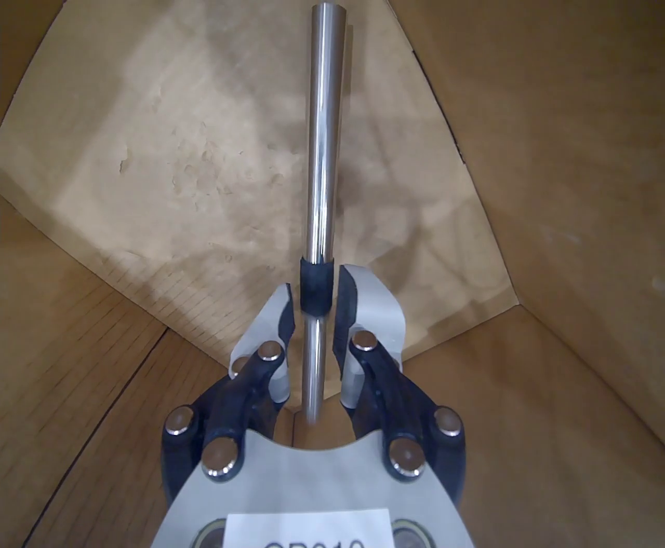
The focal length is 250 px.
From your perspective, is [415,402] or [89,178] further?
[89,178]

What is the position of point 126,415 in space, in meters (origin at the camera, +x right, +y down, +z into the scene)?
(-0.112, 0.079, 0.136)

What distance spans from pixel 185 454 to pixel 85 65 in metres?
0.170

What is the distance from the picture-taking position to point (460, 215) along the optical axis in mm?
146

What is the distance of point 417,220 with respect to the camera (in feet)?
0.482

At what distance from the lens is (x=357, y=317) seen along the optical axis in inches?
3.87

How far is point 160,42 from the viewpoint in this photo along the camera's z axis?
0.339 feet

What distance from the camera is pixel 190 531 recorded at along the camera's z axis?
0.154 feet

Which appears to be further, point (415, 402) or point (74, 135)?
point (74, 135)

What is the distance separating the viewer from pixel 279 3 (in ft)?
0.321

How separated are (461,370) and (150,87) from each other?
25.0cm

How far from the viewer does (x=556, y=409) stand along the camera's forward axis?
13.4 cm

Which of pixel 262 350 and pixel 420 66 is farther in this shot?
pixel 420 66

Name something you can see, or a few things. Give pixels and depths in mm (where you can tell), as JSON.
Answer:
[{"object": "shiny metal rod", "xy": [324, 155], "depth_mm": 96}, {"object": "cardboard box", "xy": [571, 155]}, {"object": "scuffed brown bottom sheet", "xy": [207, 155], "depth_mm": 128}]

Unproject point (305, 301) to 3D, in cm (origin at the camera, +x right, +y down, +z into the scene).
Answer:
(-1.0, 1.4, 11.8)

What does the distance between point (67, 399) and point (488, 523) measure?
220mm

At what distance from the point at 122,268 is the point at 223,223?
3.01 inches

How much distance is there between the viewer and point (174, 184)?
0.443 ft
